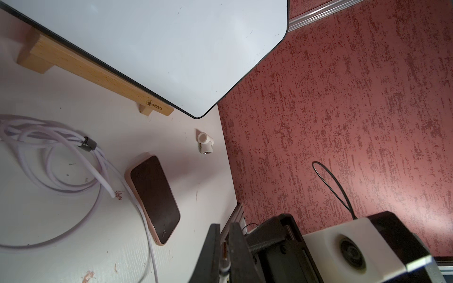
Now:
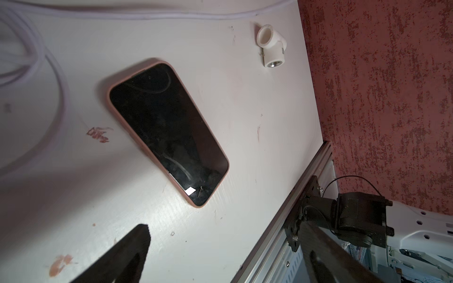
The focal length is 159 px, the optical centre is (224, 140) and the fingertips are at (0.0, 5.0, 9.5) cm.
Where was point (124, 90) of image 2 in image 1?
[136, 171]
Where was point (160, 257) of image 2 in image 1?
[135, 282]
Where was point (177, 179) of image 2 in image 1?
[153, 224]
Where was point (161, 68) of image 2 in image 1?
[153, 158]
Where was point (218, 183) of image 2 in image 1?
[174, 229]
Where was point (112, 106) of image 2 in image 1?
[130, 180]
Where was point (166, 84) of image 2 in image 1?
[154, 167]
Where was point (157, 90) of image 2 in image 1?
[150, 170]
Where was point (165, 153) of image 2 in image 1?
[149, 207]
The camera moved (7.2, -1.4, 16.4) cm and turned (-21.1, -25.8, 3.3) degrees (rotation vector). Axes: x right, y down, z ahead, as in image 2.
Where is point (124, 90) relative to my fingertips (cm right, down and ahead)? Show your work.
In image 1: (136, 171)
Lens distortion: small
With the camera's turn undone = (136, 171) rotated by (21.1, 25.8, -3.3) degrees = (216, 113)
Parallax in x = 216 - 124 = 92 px
Pixels from centre = 216 - 224 = -8 px
Depth = (focal length * move right - pixels from centre * move ahead) / parallax = (159 * 7.2 - (-8) * 16.4) / 92 = (1144.8 - (-131.2)) / 92 = 1276 / 92 = 13.9 cm
Right of the camera ≈ -8.9 cm
Down from the camera ≈ -4.0 cm
Offset = (right, down, depth) - fingertips = (-8.9, -4.0, 13.9) - (0.0, 5.0, 9.5) = (-8.9, -9.0, 4.4) cm
Between the fingers? no
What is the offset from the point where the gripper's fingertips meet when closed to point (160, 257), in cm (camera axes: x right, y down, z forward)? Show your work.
In image 1: (135, 282)
Lens distortion: small
With the camera's turn undone = (135, 282) rotated by (21.1, 25.8, -3.3) degrees = (228, 193)
Parallax in x = 228 - 160 = 68 px
Pixels from centre = 228 - 224 = 4 px
Depth = (focal length * move right - pixels from centre * move ahead) / parallax = (159 * 7.2 - 4 * 16.4) / 68 = (1144.8 - 65.6) / 68 = 1079.2 / 68 = 15.9 cm
Right of the camera ≈ -6.5 cm
Down from the camera ≈ 11.0 cm
Offset = (right, down, depth) - fingertips = (-6.5, 11.0, 15.9) - (0.0, 5.0, 9.5) = (-6.5, 6.0, 6.4) cm
Between the fingers? no
